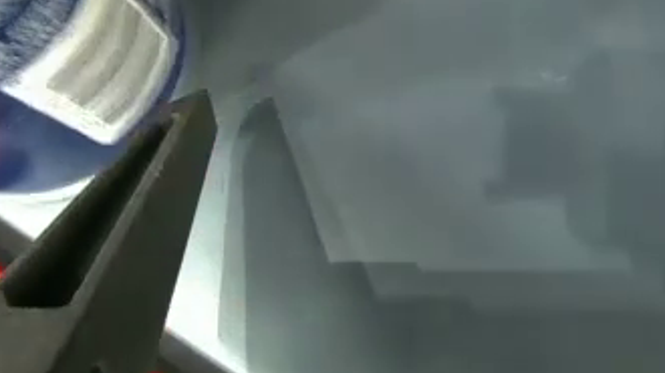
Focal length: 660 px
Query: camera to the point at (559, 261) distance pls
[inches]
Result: 5.1
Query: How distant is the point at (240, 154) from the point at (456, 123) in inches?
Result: 1.8
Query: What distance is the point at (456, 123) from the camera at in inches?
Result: 5.3
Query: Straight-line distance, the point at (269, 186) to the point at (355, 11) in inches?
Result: 1.7
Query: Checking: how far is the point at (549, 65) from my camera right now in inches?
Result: 5.3
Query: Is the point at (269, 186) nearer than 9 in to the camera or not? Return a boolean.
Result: True
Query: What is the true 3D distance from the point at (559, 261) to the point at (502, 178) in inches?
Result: 0.8
